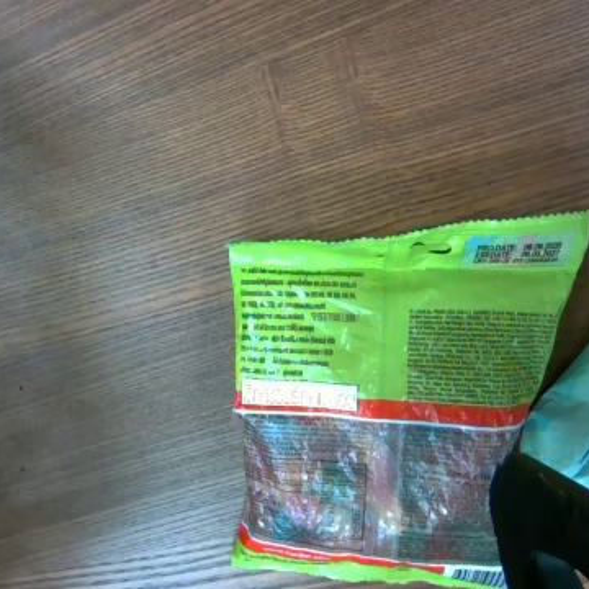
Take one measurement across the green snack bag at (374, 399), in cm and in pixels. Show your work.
Real size ~ 12.3 cm
Edges: (236, 401), (532, 398)
Apparent size = sqrt((532 - 236)**2 + (401 - 398)**2) = 296 px
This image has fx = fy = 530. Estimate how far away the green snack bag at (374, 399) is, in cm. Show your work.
Depth = focal length * real size / apparent size = 530 * 12.3 / 296 = 22.0 cm
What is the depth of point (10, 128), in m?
0.258
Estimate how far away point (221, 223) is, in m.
0.251
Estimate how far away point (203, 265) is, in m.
0.255
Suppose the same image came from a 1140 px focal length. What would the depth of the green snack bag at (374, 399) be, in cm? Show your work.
Depth = focal length * real size / apparent size = 1140 * 12.3 / 296 = 47.4 cm
